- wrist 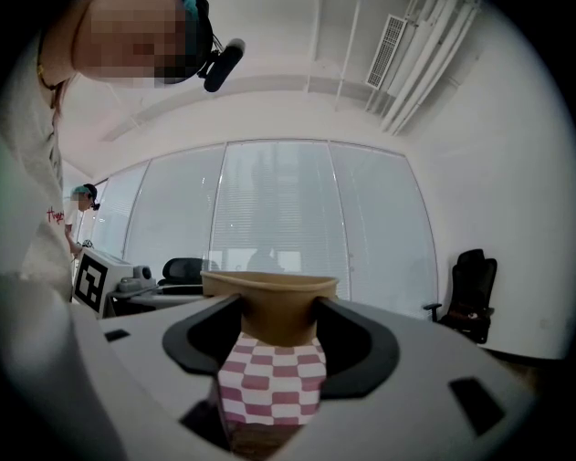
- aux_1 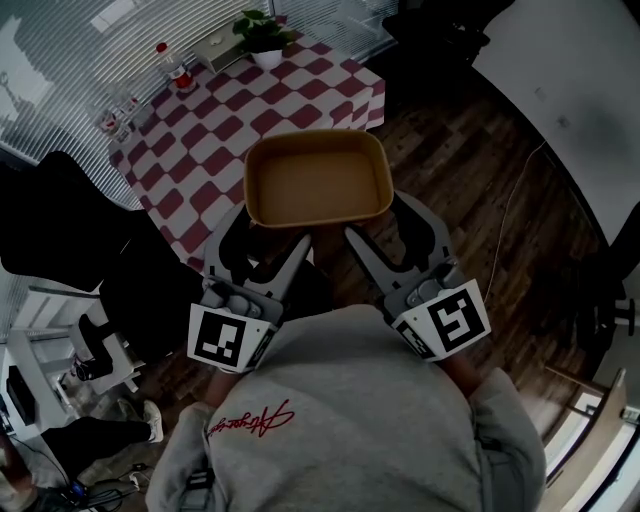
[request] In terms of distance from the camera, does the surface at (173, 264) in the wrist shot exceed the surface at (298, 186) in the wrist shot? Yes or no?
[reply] No.
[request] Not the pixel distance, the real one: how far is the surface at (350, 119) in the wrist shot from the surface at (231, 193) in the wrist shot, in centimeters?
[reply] 171.8 cm.
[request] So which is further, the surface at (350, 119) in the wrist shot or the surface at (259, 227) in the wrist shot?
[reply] The surface at (350, 119) in the wrist shot.
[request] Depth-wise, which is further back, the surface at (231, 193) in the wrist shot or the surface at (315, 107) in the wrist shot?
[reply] The surface at (315, 107) in the wrist shot.
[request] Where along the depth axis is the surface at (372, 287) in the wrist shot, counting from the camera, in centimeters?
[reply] 93.2 cm.
